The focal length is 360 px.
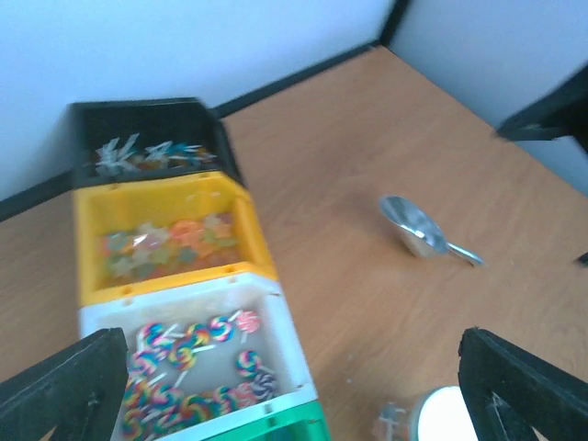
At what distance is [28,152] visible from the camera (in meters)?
0.392

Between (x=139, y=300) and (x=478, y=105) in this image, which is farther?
(x=478, y=105)

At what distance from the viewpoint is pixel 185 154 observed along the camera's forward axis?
474 millimetres

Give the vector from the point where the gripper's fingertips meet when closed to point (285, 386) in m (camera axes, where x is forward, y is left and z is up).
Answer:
(0.241, 0.006, -0.119)

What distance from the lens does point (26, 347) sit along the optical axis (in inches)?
12.91

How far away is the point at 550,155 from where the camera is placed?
70.6 centimetres

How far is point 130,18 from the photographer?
37.1 cm

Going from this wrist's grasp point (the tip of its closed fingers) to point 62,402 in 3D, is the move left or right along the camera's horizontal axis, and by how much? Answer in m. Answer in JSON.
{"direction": "left", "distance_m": 0.046}

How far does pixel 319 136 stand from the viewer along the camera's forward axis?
57.3 centimetres

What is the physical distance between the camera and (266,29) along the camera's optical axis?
1.740 ft

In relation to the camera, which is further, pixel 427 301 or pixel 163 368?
pixel 427 301

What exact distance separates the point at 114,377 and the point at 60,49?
14.68 inches

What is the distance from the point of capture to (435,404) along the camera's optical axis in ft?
0.934

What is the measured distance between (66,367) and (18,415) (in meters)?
0.012

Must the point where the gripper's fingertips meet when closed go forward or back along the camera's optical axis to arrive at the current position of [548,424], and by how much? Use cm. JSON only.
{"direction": "back", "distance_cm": 3.3}

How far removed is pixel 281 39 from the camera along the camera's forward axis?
57.0 cm

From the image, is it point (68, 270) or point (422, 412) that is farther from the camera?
point (68, 270)

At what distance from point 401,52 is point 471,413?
883 mm

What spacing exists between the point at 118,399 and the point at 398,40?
907 millimetres

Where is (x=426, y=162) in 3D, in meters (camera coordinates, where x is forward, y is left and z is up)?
(0.600, -0.228, 0.101)

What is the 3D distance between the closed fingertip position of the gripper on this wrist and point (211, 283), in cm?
23.7

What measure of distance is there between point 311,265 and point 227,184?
0.143 m

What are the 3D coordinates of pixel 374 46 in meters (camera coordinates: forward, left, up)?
(0.786, -0.185, 0.388)

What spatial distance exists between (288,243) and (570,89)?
0.311 m

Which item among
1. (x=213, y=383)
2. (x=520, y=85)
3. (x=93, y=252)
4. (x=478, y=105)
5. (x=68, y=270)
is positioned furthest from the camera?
(x=478, y=105)

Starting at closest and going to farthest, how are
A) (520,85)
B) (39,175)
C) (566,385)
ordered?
(566,385), (39,175), (520,85)

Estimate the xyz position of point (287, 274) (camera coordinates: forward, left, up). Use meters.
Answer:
(0.430, 0.004, -0.062)
